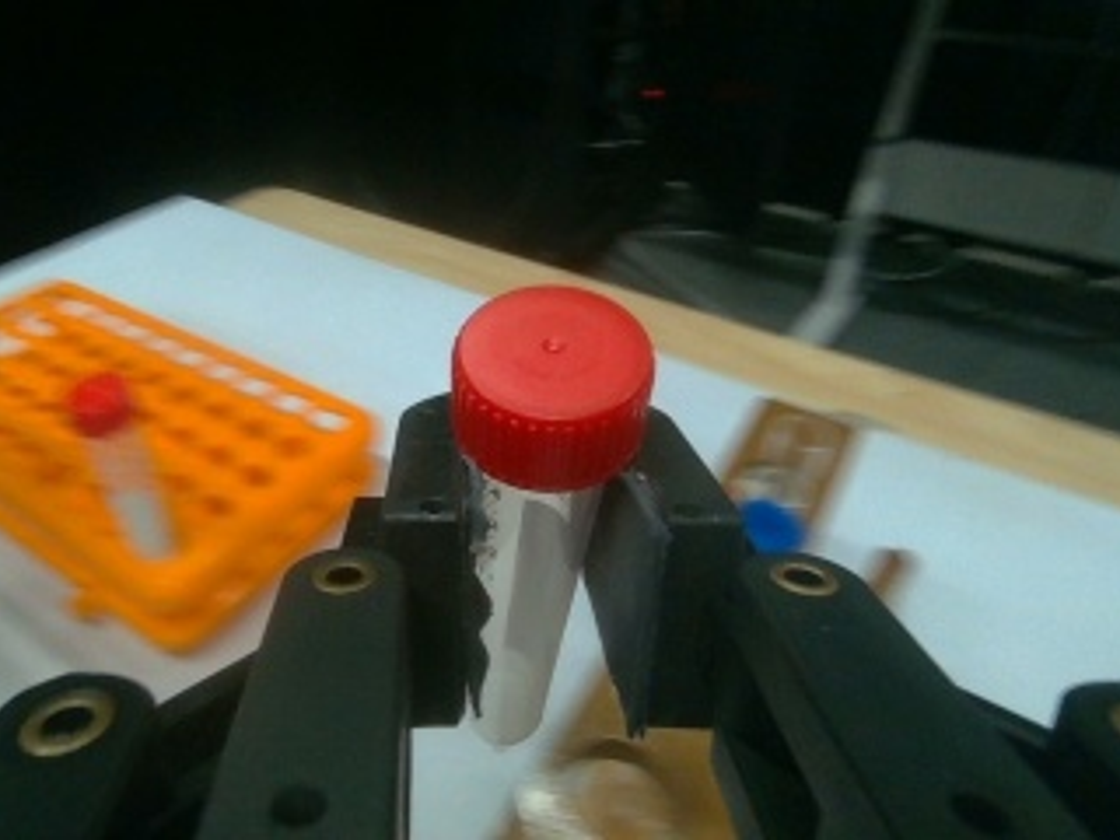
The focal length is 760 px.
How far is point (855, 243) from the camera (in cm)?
156.6
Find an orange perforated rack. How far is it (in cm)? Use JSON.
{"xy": [257, 442], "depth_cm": 32.2}
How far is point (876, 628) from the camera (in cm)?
6.3
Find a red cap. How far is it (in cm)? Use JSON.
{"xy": [554, 358], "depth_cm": 7.7}
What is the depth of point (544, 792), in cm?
16.6
